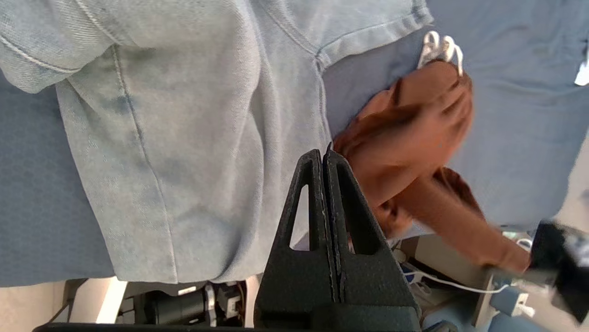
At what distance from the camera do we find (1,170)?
22.6 centimetres

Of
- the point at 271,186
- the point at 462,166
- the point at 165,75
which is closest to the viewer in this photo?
the point at 165,75

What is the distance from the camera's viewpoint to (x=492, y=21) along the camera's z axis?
0.594 metres

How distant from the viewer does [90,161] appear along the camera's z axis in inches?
8.99

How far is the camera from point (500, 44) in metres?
0.631

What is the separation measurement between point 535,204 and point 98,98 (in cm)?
127.2

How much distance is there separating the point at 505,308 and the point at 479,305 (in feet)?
0.321

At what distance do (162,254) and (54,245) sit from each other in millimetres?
95

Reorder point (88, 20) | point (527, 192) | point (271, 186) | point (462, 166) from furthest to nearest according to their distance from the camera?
point (527, 192)
point (462, 166)
point (271, 186)
point (88, 20)

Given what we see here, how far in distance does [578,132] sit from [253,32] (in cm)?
134.4

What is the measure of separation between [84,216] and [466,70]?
0.652m

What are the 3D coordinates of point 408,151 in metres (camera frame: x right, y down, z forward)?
(0.145, -0.023, 0.374)

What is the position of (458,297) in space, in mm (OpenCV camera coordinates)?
(741, 577, 1321)

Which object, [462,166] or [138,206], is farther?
[462,166]

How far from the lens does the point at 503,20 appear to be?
61.8 cm

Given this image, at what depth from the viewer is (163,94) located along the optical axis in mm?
246

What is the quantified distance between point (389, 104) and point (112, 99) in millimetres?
345

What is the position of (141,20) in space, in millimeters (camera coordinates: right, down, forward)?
(-95, -93, 184)

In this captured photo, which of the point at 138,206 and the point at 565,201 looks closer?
the point at 138,206

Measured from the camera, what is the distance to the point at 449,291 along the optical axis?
1354mm

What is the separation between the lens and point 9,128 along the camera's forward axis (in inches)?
8.80

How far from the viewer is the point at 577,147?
110.5 cm
